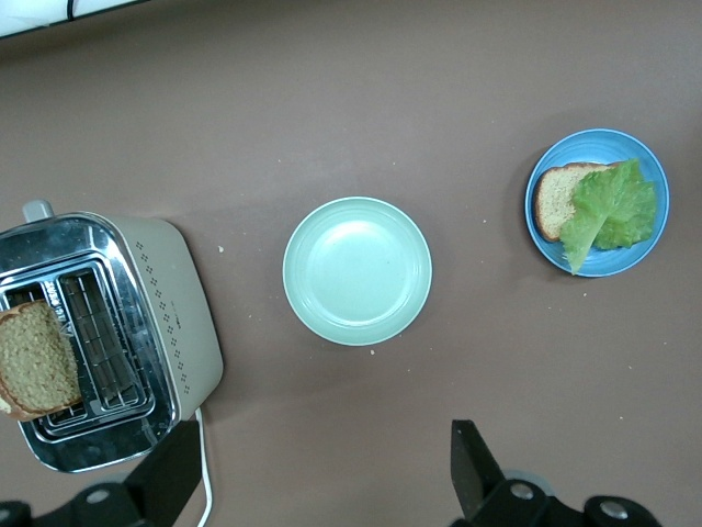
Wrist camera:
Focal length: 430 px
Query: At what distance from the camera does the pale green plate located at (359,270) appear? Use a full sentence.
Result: The pale green plate located at (359,270) appears at a camera distance of 585 mm.
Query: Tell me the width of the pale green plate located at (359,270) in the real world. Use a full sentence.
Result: The width of the pale green plate located at (359,270) is 200 mm.
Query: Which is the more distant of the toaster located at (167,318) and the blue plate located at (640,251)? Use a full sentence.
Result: Seen from the camera, of the toaster located at (167,318) and the blue plate located at (640,251) the further one is the blue plate.
